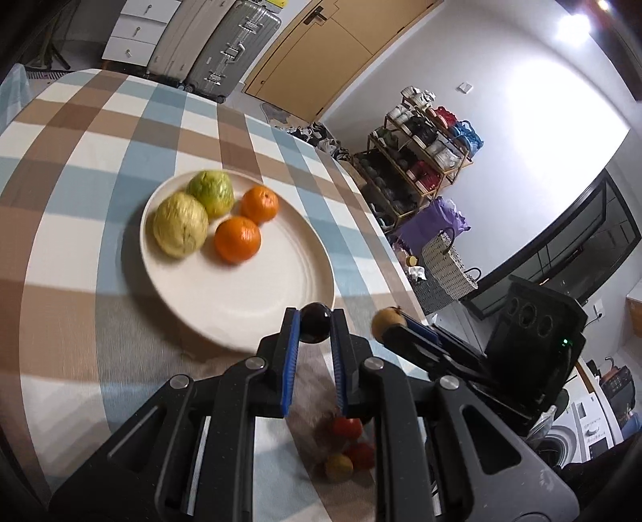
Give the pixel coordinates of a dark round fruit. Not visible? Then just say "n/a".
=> <316, 328>
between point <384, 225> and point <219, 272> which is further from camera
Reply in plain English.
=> Of point <384, 225> and point <219, 272>, the camera is farther from point <384, 225>.
